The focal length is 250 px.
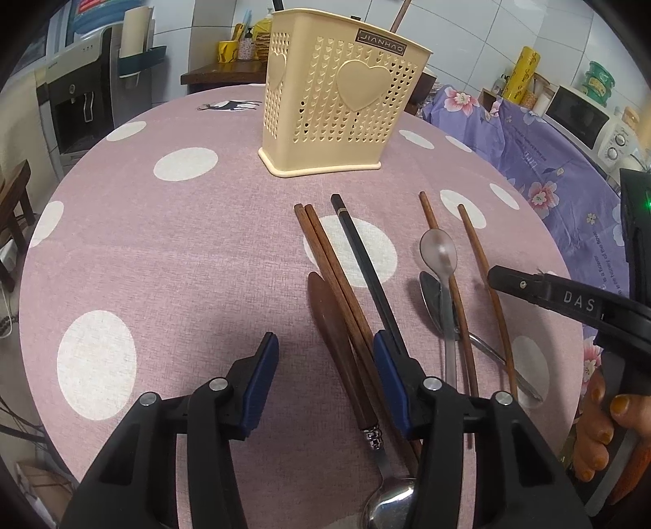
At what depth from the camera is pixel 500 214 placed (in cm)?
29.6

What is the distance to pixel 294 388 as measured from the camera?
11.7cm

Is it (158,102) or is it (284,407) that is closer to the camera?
(284,407)

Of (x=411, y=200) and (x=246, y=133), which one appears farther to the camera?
(x=246, y=133)

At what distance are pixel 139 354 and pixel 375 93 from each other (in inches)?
10.33

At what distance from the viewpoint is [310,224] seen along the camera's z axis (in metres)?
0.179

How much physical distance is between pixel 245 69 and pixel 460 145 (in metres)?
0.694

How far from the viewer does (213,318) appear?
0.128 meters

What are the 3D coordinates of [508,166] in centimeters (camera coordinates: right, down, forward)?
(75.0, -43.7, 75.5)

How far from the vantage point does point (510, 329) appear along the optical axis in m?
0.171

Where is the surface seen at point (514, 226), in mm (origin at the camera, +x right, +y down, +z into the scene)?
(281, -69, 290)

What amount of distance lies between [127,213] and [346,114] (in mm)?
208

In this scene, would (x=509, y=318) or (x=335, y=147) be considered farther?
(x=335, y=147)

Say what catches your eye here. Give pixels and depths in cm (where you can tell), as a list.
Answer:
- water dispenser [77, 102]
- metal spoon [435, 297]: 15.3 cm
- black chopstick [366, 269]: 16.9 cm
- clear plastic spoon [442, 261]
- purple floral cloth [549, 171]
- wooden-handled spoon [338, 338]: 13.3 cm

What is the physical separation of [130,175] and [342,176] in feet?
0.739

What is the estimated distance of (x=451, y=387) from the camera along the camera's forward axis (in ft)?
0.227

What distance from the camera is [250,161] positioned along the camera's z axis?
0.226 metres

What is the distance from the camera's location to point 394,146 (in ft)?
1.082
